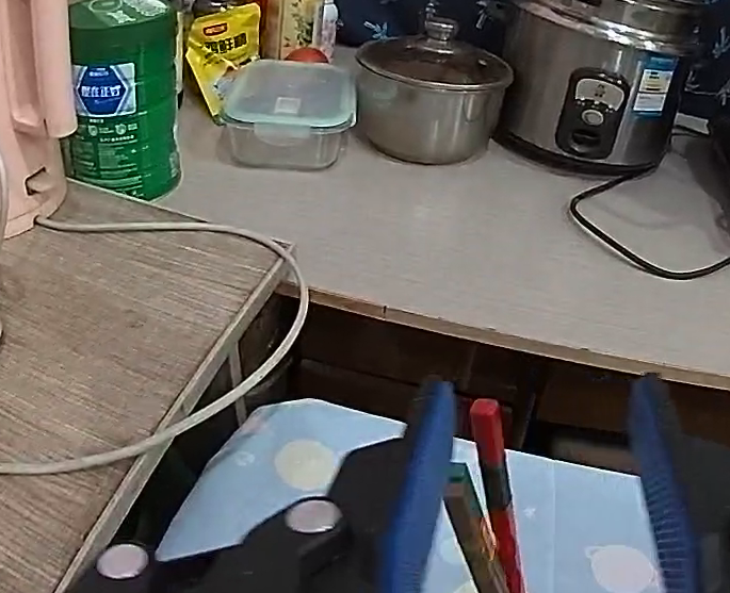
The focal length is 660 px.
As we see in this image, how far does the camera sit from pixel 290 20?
2.781ft

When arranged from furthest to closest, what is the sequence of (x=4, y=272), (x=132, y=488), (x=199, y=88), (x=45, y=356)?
(x=199, y=88) > (x=4, y=272) > (x=45, y=356) > (x=132, y=488)

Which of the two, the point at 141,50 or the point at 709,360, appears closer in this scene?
the point at 709,360

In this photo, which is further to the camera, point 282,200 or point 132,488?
point 282,200

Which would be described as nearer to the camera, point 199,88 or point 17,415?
point 17,415

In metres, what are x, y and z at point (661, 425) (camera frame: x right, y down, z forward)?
(0.047, 0.022, 0.097)

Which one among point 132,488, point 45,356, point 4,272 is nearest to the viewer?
point 132,488

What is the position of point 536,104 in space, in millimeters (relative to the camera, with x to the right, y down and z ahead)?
(198, -227, 731)

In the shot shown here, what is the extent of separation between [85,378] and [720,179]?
2.628ft

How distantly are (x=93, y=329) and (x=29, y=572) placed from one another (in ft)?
0.642

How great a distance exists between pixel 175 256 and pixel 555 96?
0.461 metres

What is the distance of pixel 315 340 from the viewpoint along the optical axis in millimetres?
659

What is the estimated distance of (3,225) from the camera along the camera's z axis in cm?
46.1

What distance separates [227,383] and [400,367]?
0.728 ft

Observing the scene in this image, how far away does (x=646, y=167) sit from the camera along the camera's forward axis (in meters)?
0.767

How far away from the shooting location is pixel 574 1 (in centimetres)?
65.3

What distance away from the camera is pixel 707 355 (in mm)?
507

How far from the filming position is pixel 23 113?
474 mm

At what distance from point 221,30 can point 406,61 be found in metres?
0.260

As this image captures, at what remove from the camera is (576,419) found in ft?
2.241

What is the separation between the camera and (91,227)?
1.781 ft

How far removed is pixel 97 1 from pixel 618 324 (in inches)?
23.32

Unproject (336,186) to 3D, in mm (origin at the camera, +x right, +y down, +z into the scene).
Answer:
(-32, -115, 695)
